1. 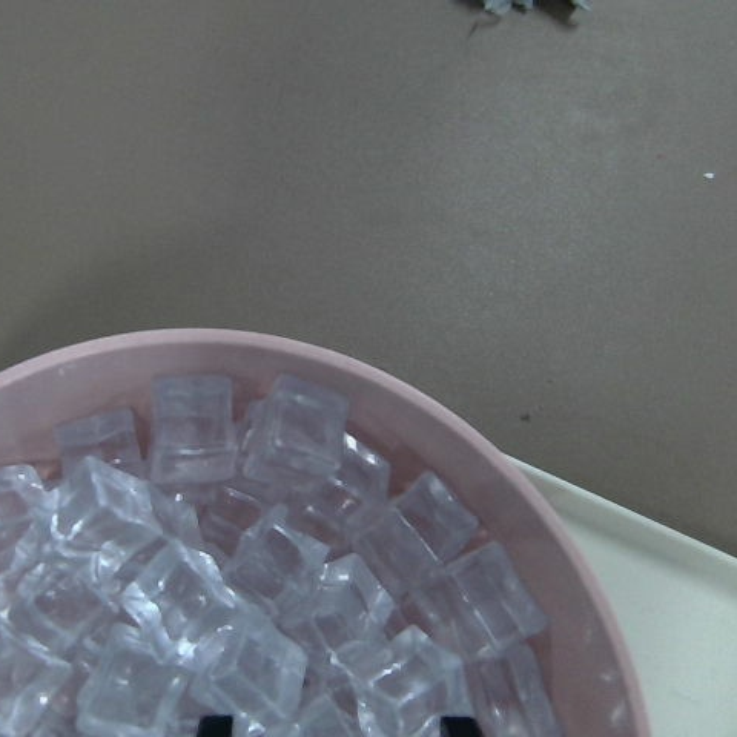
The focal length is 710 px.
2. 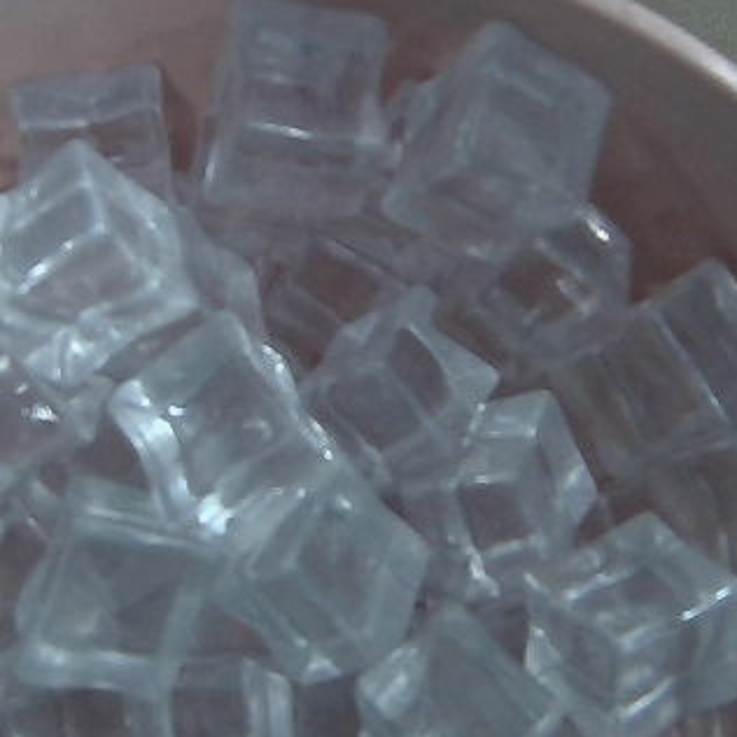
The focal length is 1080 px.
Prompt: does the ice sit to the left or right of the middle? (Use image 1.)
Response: left

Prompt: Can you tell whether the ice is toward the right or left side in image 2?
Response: right

